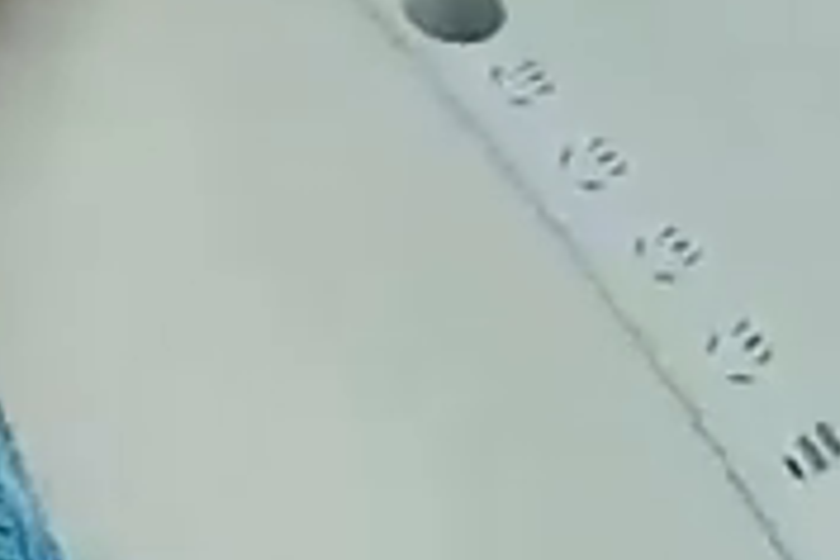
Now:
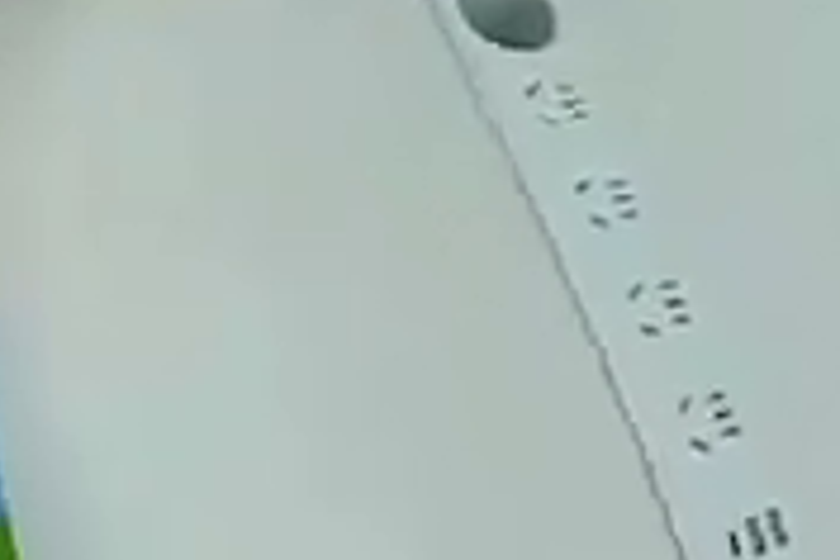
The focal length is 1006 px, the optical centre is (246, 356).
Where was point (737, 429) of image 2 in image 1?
[771, 353]
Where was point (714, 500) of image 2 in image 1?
[762, 428]
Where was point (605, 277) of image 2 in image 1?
[606, 237]
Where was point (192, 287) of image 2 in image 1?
[206, 335]
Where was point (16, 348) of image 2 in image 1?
[50, 425]
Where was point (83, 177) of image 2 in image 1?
[81, 256]
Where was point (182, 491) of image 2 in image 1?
[236, 530]
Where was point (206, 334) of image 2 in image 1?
[228, 377]
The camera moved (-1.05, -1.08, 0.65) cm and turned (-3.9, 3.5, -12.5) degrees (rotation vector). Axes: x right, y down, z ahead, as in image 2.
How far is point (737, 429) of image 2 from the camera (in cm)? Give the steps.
Match in image 1: (771, 353)
Lens distortion: too large to triangulate
Estimated depth ≈ 31.2 cm
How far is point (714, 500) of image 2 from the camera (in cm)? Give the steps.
Match in image 1: (762, 428)
Lens distortion: too large to triangulate
Estimated depth ≈ 30.0 cm
